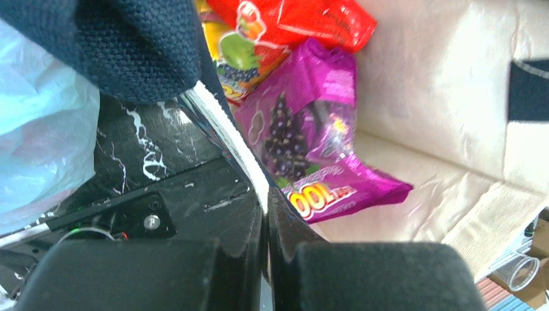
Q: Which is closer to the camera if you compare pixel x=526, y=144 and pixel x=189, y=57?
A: Pretty sure it's pixel x=189, y=57.
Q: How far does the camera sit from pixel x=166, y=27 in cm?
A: Roughly 7.3 cm.
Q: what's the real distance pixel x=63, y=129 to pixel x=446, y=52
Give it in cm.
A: About 28.0 cm, straight-line.
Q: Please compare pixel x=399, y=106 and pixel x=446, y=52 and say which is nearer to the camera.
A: Pixel x=446, y=52 sits closer.
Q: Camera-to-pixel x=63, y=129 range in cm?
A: I'd estimate 19.3 cm.
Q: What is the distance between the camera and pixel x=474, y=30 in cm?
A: Pixel x=474, y=30 sits about 18.8 cm away.
